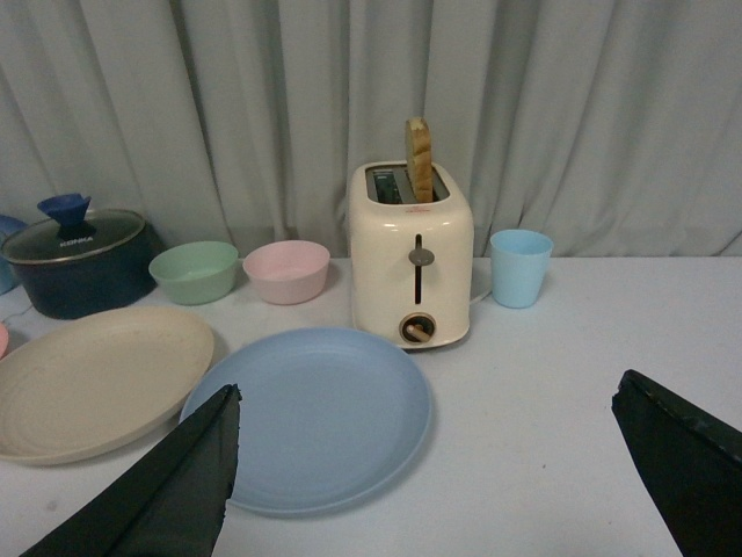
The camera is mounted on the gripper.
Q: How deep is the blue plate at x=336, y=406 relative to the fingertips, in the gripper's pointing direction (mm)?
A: 249 mm
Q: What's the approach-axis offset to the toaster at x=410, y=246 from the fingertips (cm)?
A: 33.0 cm
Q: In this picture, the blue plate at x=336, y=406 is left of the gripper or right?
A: Left
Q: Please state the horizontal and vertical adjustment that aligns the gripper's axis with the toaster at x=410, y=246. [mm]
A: 28 mm right, then 123 mm down
